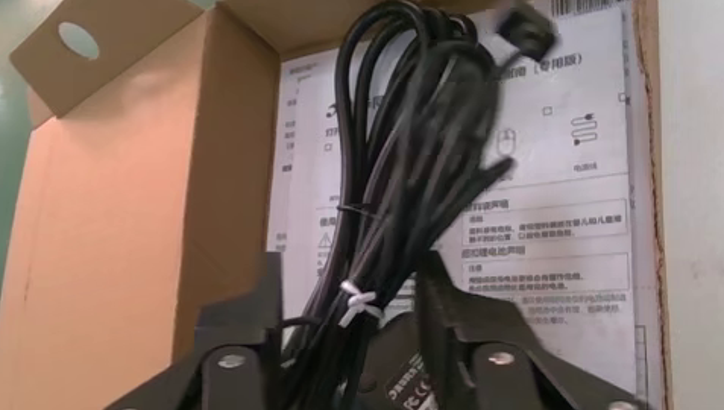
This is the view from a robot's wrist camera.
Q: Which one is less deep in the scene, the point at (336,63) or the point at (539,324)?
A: the point at (539,324)
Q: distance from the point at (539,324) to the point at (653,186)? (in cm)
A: ~6.4 centimetres
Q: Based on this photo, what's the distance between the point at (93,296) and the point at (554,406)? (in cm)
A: ~27.1 centimetres
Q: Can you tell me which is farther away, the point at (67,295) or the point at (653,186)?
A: the point at (67,295)
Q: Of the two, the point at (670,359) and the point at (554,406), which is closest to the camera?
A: the point at (554,406)
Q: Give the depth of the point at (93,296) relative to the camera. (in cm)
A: ~32.4 centimetres
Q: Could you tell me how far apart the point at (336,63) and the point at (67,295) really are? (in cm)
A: ~19.1 centimetres
